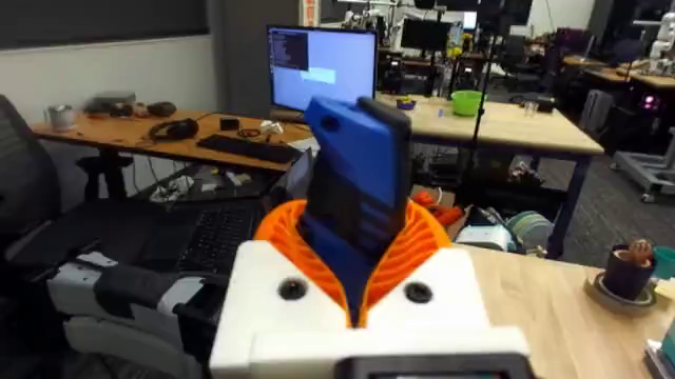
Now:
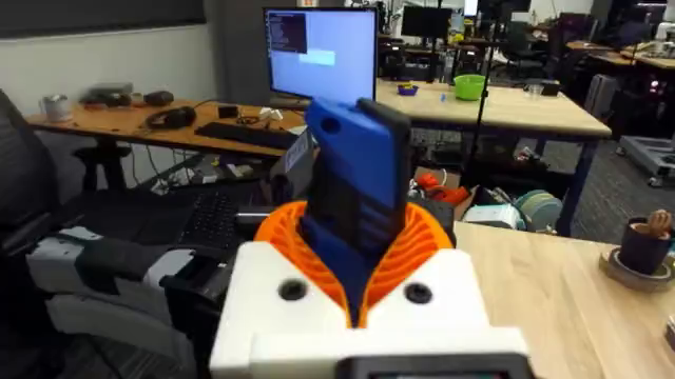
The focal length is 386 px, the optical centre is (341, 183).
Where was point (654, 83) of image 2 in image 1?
[649, 99]
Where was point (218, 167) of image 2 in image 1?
[218, 176]
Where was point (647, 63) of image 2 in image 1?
[641, 81]
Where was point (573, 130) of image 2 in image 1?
[566, 147]
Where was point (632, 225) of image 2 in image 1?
[615, 252]
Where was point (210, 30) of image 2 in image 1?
[213, 41]
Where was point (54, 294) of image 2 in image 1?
[71, 316]
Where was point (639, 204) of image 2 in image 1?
[632, 220]
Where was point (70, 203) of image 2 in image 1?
[71, 212]
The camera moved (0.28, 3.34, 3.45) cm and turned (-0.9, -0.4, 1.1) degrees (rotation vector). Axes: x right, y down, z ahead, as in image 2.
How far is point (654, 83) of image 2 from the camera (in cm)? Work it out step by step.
Same point in image 1: (649, 99)
Lens distortion: small
Without the rotation = (649, 99) rotated by (0.9, 0.4, -1.1) degrees = (653, 86)
Shift in y = 86 - 83 = 3 px, too small to triangulate
Depth ~ 391.5 cm
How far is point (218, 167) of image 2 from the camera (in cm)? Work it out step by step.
Same point in image 1: (218, 176)
Lens distortion: small
Without the rotation = (218, 176) rotated by (0.9, 0.4, -1.1) degrees = (221, 172)
Shift in y = 172 - 167 = 5 px, too small to triangulate
Depth ~ 300.6 cm
